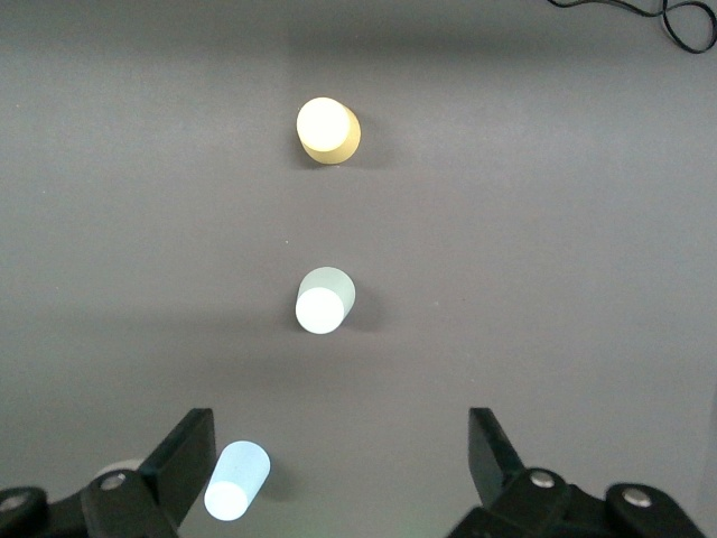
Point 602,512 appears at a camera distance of 99 mm.
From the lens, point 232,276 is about 587 mm away.
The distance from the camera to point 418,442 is 623 mm.
